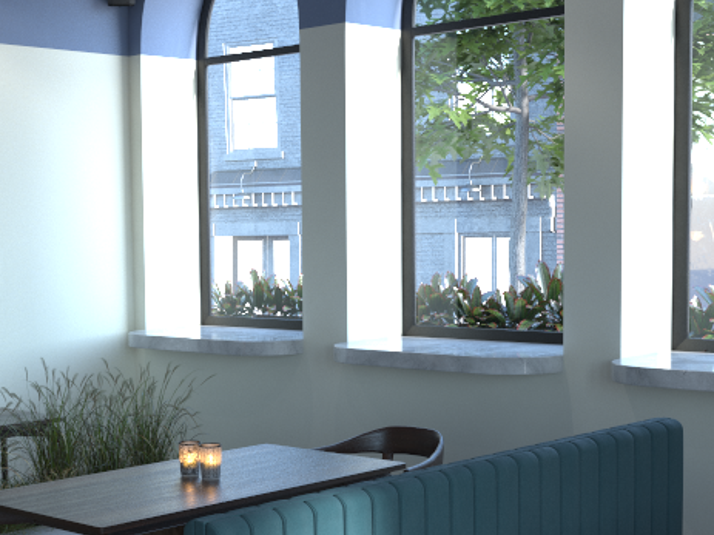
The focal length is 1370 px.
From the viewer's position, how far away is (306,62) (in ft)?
24.5

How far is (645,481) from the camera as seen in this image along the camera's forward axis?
4511mm

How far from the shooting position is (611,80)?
20.7 ft

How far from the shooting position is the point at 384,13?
7.53 meters

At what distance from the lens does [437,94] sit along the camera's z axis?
7536 millimetres

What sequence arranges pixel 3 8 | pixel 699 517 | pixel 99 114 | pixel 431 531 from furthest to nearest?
pixel 99 114
pixel 3 8
pixel 699 517
pixel 431 531

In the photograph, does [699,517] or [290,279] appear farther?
[290,279]

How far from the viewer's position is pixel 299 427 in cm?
757

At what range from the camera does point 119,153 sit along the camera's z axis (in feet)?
27.3

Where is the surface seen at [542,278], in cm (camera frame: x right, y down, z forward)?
(93, 6, 715)

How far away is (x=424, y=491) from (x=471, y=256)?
3880 millimetres

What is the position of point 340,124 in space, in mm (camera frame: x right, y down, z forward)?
(-96, -756, 7323)

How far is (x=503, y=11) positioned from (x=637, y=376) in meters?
2.25

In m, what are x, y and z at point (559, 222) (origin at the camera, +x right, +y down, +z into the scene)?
(1.01, -0.22, 7.09)

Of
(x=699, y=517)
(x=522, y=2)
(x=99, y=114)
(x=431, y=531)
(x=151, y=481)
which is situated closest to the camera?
(x=431, y=531)

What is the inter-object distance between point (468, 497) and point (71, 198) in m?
4.83

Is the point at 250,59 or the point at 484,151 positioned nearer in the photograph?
the point at 484,151

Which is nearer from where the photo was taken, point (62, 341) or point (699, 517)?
point (699, 517)

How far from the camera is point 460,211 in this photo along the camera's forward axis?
24.5 feet

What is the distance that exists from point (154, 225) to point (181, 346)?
1.02 metres

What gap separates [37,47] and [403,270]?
8.10 feet

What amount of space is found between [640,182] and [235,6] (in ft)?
10.3

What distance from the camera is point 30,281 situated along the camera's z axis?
780 cm
